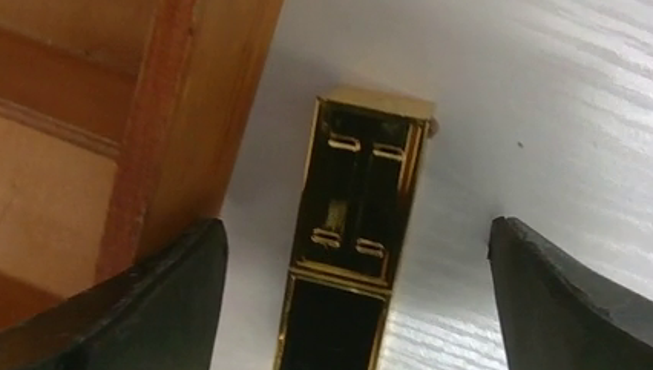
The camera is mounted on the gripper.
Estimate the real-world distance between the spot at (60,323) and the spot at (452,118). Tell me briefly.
Around 9.0 cm.

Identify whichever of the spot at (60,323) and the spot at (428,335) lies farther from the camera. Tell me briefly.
The spot at (428,335), it's more distant.

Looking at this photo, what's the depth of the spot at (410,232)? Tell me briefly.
Estimated at 15.5 cm.

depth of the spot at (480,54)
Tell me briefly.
That's 14.1 cm.

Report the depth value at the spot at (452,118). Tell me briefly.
I'd estimate 14.6 cm.

